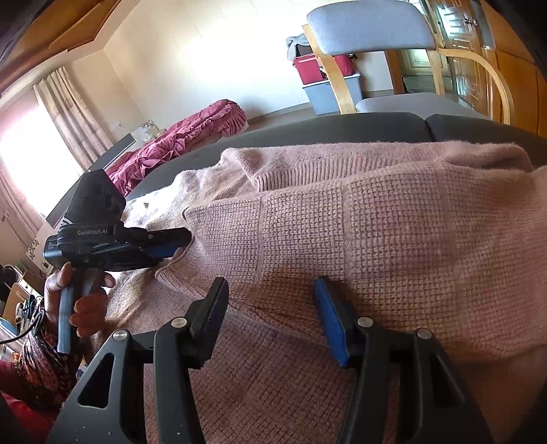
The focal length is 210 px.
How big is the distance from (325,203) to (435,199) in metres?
0.067

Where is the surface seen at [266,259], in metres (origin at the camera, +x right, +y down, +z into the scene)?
(-0.002, 0.021, 0.137)

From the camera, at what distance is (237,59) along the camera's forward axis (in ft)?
5.985

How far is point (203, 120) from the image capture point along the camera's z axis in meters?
1.486

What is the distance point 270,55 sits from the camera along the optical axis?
1.718 m

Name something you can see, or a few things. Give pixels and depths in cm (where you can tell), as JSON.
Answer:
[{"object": "grey-cushioned wooden chair", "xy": [369, 30]}, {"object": "pink knitted sweater", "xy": [392, 222], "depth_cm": 9.8}, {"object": "grey storage box", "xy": [328, 92]}, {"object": "red quilt", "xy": [191, 137], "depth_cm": 132.7}, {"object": "dark table", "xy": [307, 129], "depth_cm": 33.1}]

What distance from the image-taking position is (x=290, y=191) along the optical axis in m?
0.140

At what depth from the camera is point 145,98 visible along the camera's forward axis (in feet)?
7.819

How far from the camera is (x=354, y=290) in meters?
0.103

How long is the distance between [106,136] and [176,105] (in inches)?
44.23

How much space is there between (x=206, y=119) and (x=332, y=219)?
1.734 meters

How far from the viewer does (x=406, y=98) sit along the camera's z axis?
48.6cm

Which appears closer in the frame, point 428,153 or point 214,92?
point 428,153

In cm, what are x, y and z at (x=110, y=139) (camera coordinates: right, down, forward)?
(-231.9, -128.7, 218.7)

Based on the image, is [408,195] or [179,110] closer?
[408,195]

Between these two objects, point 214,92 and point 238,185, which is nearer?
point 238,185

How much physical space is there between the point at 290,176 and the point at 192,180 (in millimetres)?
208

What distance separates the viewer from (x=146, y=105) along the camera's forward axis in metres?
2.464
